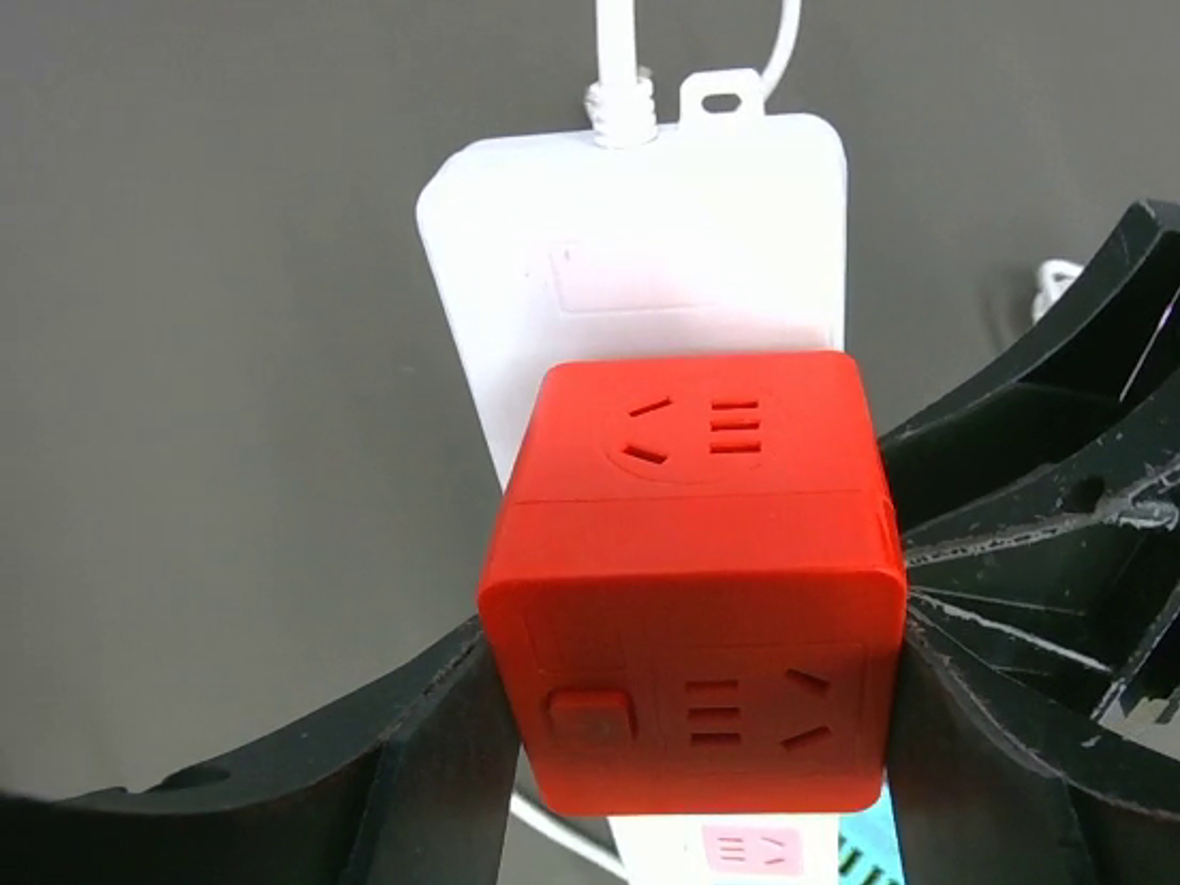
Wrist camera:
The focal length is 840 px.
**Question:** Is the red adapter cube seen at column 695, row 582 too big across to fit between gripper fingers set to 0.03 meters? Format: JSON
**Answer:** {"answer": true}

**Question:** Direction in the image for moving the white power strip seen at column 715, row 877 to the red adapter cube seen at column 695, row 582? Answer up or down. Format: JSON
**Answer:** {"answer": "up"}

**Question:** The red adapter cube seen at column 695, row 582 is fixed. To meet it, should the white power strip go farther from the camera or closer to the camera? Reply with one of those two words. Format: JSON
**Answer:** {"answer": "closer"}

